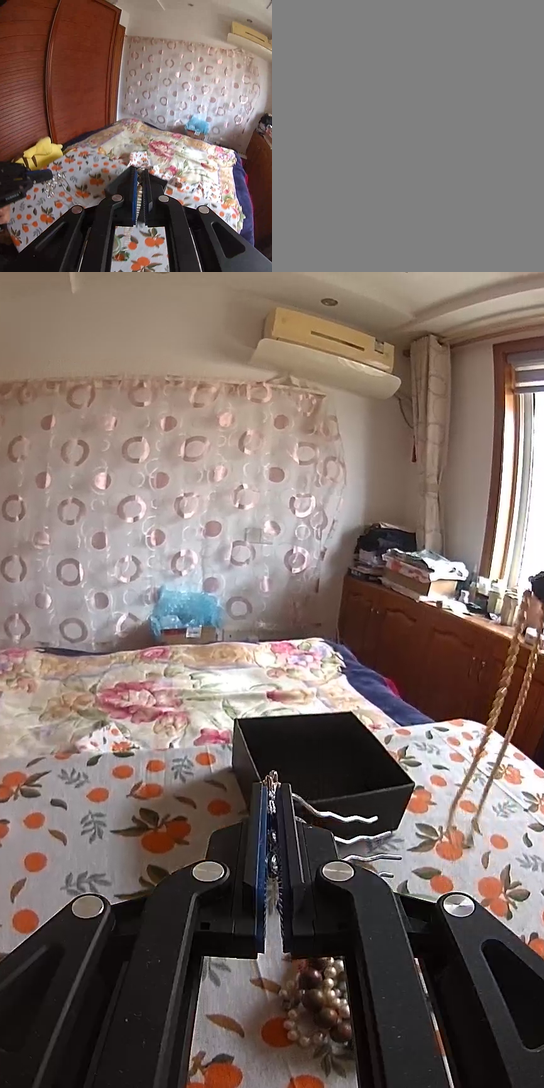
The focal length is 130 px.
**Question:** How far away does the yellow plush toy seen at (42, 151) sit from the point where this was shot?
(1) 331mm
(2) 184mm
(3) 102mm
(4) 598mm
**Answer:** 4

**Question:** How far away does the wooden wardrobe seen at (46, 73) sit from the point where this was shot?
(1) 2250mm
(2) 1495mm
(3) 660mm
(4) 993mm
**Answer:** 3

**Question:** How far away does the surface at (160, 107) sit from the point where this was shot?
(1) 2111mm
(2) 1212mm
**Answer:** 1

